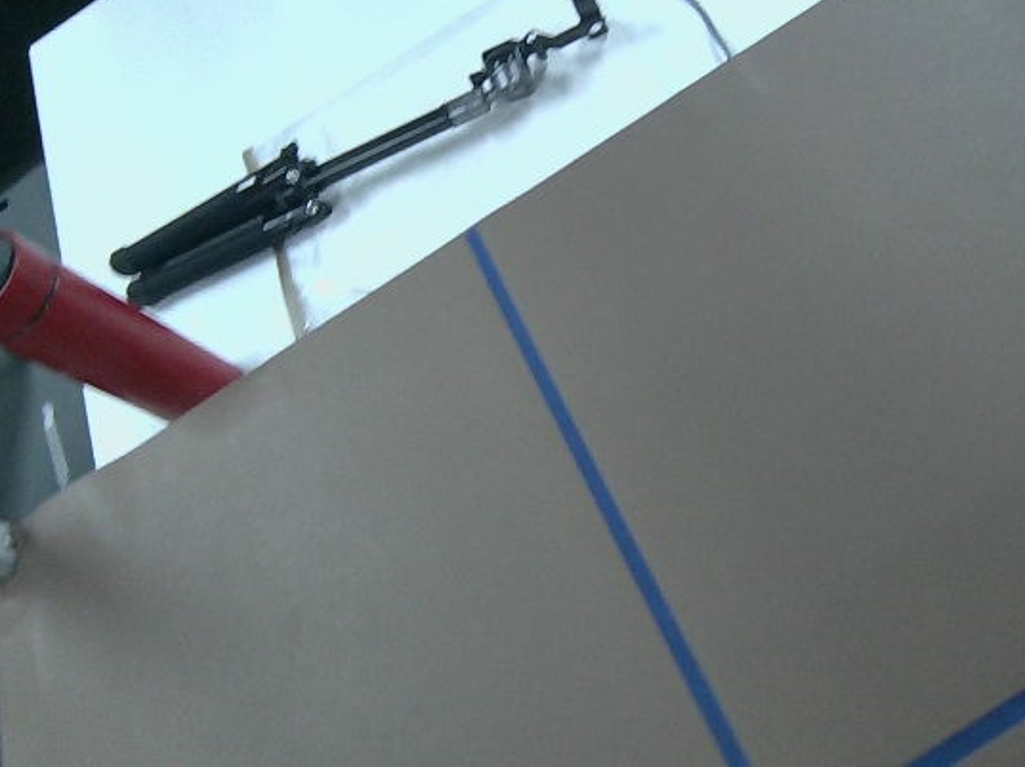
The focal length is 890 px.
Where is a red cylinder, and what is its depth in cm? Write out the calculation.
Location: (92, 348)
Opposite edges: (72, 379), (120, 299)
Size in pixels = sqrt((120 - 72)**2 + (379 - 299)**2) = 93 px
Actual size ~ 6.3 cm
Depth = focal length * actual size / size in pixels = 890 * 6.3 / 93 = 60.3 cm
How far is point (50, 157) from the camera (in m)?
0.952
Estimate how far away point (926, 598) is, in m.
0.431
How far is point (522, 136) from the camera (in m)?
0.770
